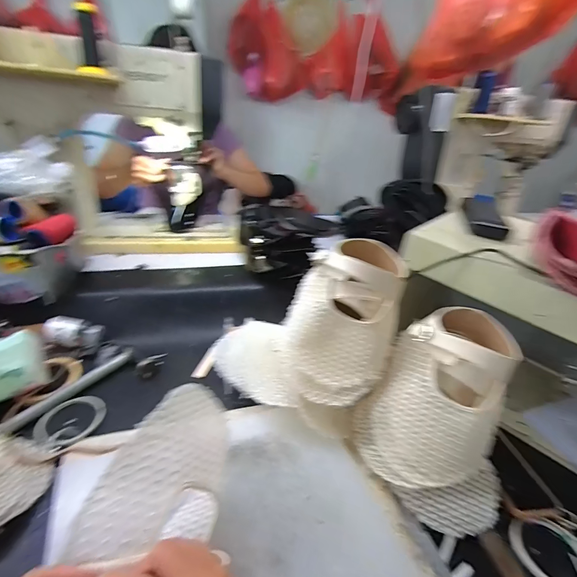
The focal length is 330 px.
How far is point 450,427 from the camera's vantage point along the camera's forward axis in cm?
44.4

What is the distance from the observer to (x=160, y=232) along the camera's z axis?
930 millimetres

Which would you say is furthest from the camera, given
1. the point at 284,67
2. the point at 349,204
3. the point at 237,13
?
the point at 284,67

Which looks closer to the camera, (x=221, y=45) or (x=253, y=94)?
(x=221, y=45)

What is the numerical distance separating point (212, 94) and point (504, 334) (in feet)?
2.610

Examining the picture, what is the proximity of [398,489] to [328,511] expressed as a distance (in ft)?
0.390

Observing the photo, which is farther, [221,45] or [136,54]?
[221,45]

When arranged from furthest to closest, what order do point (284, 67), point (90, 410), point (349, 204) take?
1. point (284, 67)
2. point (349, 204)
3. point (90, 410)

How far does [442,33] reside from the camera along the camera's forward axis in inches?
24.61

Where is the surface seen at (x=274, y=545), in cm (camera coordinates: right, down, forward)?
(-1.5, 27.5, 35.2)

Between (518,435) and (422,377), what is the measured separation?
259mm

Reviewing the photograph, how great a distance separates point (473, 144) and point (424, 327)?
0.851m

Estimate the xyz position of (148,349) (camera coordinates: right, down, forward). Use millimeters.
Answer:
(-277, 121, 647)

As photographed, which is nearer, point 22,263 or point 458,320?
point 458,320

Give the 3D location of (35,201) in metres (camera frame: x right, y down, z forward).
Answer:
(-0.525, -0.180, 0.679)

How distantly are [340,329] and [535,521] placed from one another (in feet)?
1.207

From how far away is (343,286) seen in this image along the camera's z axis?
0.486 m

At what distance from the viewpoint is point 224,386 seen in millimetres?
599

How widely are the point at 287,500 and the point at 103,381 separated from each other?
15.02 inches

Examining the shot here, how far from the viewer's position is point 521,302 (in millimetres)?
516

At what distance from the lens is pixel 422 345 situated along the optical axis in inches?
18.45

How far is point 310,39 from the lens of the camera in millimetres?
2050

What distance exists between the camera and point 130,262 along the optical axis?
2.708 ft
